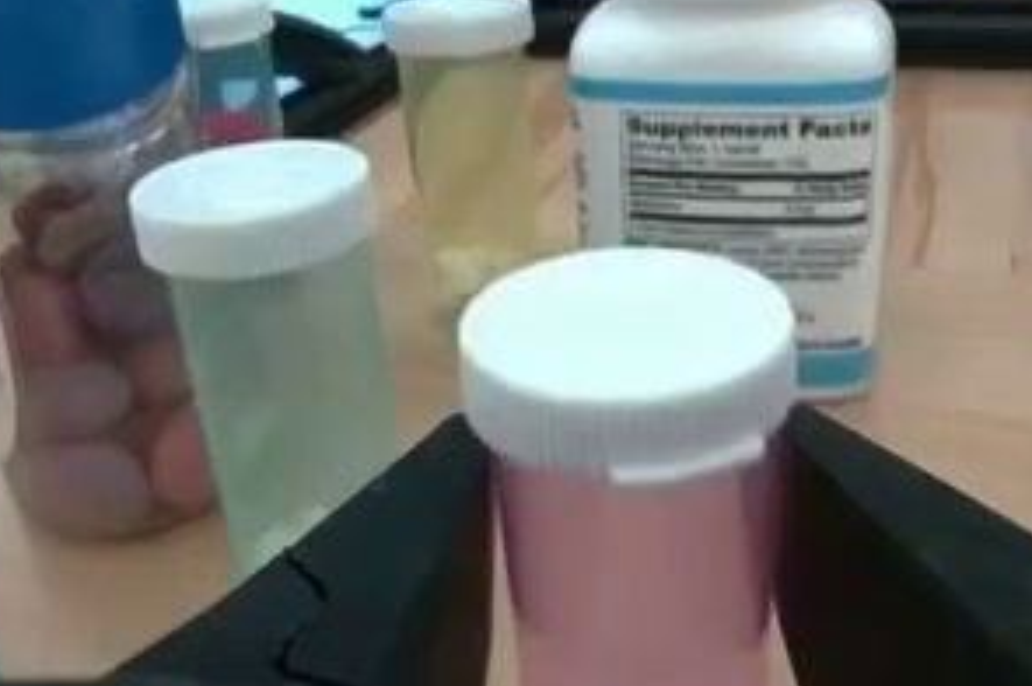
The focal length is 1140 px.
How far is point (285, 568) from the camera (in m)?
0.07
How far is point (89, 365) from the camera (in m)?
0.15
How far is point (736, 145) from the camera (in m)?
0.17
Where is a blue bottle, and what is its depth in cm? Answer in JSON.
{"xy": [19, 148], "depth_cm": 13.8}
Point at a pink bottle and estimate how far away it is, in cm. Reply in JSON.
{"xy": [620, 568], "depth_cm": 8.8}
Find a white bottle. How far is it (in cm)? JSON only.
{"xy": [736, 113], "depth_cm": 16.8}
